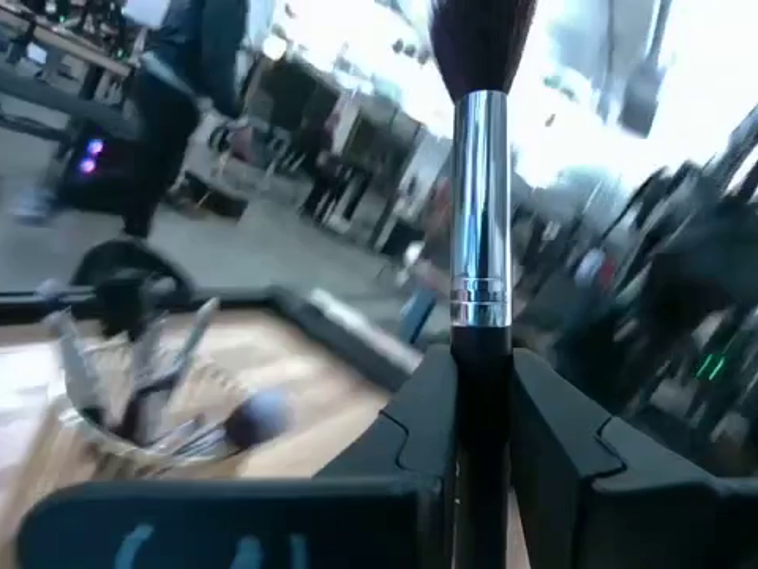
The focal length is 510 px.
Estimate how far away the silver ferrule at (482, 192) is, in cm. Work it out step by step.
Physical size ≈ 4.3 cm
Edges: (482, 92), (482, 326)
Size in pixels = 326 − 92 = 234 px
Depth = focal length × physical size / size in pixels = 510 × 4.3 / 234 = 9.4 cm
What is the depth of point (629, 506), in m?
0.05
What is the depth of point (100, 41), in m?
2.82
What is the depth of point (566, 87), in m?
3.81
